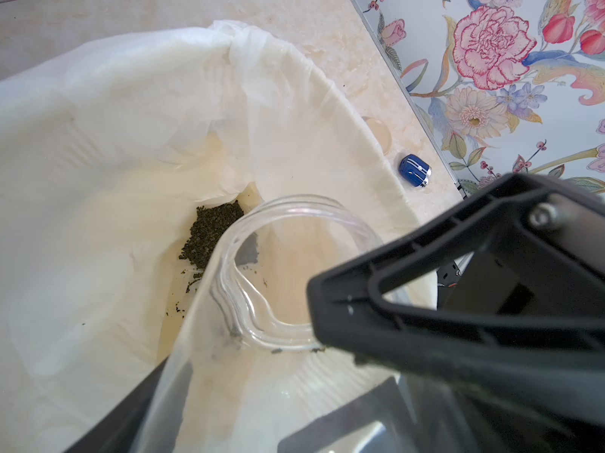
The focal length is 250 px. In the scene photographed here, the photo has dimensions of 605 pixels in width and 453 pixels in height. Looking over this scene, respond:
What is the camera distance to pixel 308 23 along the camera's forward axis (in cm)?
53.4

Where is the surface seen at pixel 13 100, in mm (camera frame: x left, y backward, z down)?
(123, -108, -50)

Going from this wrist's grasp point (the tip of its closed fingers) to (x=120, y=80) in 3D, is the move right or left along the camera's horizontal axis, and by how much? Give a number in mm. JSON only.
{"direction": "left", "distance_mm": 96}

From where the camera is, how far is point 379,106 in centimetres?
57.6

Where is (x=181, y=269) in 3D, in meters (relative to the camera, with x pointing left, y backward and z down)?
(0.174, -0.368, 0.057)

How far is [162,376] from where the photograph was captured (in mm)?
79

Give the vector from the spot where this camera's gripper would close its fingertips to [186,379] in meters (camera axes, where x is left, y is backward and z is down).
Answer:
(0.043, 0.002, 0.004)

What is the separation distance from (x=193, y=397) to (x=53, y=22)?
531 millimetres

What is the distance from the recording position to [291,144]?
211 millimetres

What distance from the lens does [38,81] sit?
113 millimetres

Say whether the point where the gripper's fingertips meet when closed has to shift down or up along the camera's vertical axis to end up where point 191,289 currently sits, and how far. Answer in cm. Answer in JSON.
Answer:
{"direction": "down", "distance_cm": 3.7}

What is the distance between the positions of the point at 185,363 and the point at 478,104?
2.355 feet

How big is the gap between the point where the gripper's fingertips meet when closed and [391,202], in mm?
130

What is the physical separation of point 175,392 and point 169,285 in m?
0.30

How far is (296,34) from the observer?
0.52m

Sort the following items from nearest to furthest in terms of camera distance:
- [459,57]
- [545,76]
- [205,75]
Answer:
1. [205,75]
2. [545,76]
3. [459,57]

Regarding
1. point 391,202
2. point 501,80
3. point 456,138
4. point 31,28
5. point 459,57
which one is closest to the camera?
point 391,202

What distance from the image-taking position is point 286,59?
16.1cm

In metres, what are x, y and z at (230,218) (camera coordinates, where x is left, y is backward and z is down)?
(0.112, -0.398, -0.013)

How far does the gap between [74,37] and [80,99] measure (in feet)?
1.34

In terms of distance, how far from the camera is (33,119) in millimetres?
115

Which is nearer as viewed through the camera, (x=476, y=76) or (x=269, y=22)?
(x=269, y=22)

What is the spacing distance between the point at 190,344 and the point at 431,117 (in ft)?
2.47

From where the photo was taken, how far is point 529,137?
1.735ft

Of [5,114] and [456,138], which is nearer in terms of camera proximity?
[5,114]

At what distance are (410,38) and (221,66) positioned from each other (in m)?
0.63

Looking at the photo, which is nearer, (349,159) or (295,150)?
(349,159)
